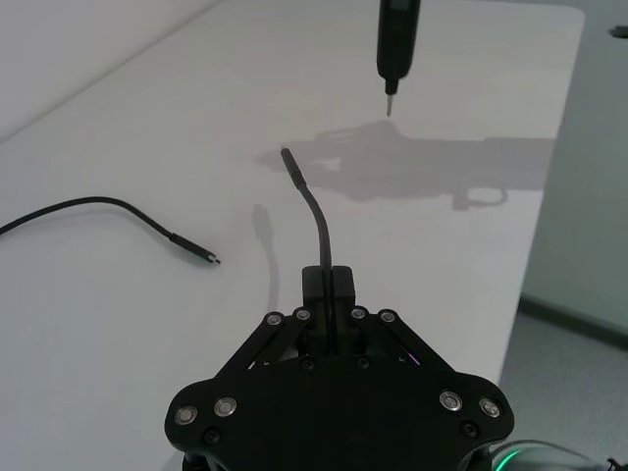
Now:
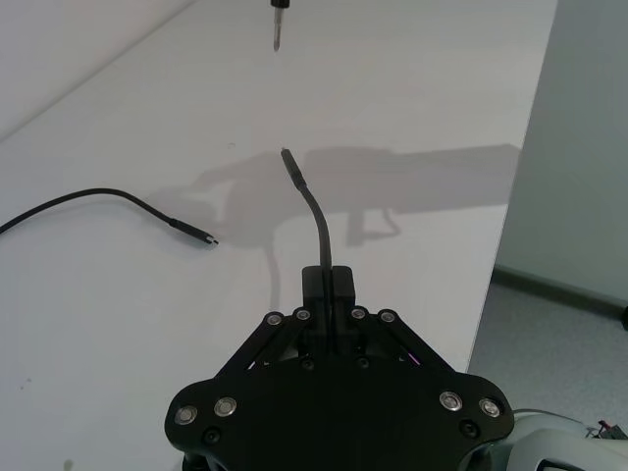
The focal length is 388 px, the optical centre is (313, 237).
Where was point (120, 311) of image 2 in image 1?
[110, 332]
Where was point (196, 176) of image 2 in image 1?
[201, 187]
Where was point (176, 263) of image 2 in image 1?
[174, 281]
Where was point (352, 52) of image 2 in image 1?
[369, 65]
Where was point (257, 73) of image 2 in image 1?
[270, 82]
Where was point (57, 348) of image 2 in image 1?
[39, 372]
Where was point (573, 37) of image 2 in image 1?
[593, 59]
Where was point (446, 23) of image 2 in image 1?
[466, 39]
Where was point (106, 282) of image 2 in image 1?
[98, 298]
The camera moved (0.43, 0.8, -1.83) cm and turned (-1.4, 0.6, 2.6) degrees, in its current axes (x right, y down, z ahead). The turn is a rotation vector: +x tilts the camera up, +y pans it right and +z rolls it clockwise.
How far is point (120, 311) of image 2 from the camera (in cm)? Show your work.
Match in image 1: (110, 332)
Lens distortion: small
Without the rotation = (110, 332) rotated by (1.4, -0.6, -2.6) degrees = (110, 332)
Parallax in y = 332 - 311 = 21 px
Pixels from centre = 332 - 237 = 95 px
Depth = (focal length * move down - pixels from centre * move ahead) / parallax = (388 * 0.8 - 95 * (-1.83)) / 21 = (310.4 - (-173.85)) / 21 = 484.25 / 21 = 23.1 cm
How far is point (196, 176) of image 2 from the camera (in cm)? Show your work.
Match in image 1: (201, 187)
Lens distortion: small
Without the rotation = (201, 187) rotated by (1.4, -0.6, -2.6) degrees = (194, 182)
Parallax in y = 182 - 176 = 6 px, too small to triangulate
Estimated depth ≈ 32.4 cm
